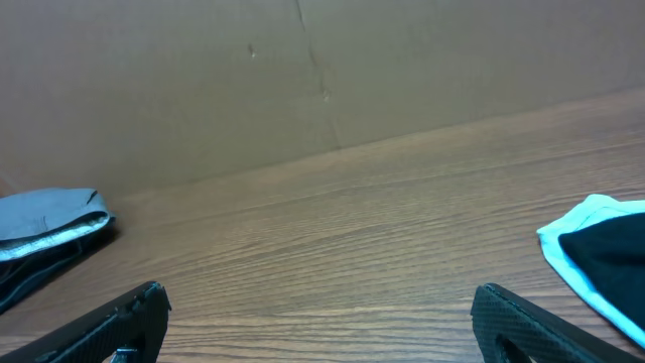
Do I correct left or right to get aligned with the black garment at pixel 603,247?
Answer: From what I can see, right.
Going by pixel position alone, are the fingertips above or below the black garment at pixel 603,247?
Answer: In the camera image, the fingertips are below the black garment at pixel 603,247.
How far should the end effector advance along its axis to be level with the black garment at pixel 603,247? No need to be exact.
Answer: Around 15 cm forward.
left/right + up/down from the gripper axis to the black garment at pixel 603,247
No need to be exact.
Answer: Move the gripper 23 cm right and 9 cm down.
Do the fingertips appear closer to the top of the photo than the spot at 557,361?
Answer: Yes.
